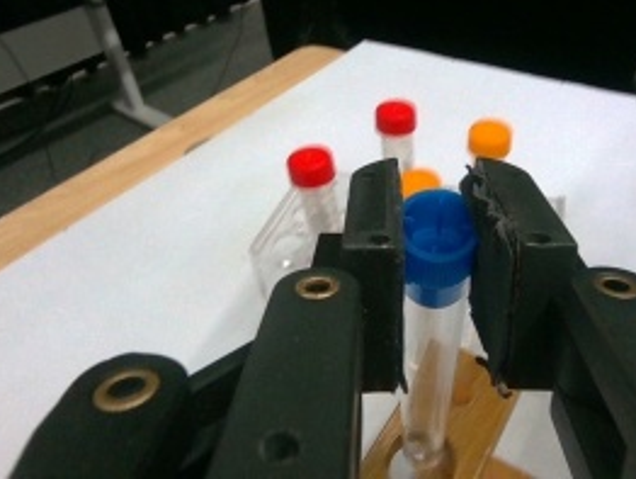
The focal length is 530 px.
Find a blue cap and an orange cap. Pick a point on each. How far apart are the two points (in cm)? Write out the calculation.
Blue cap: pixel (438, 220), depth ≈ 9.2 cm
Orange cap: pixel (491, 132), depth ≈ 25.6 cm
Offset across the image ≈ 5.3 cm
Depth offset = 25.6 − 9.2 = 16.4 cm
Straight-line distance = √(offset across the image² + depth offset²) = √(5.3² + 16.4²) = 17.2 cm
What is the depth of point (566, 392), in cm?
7.5
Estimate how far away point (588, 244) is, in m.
0.358
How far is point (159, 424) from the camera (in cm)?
5.3
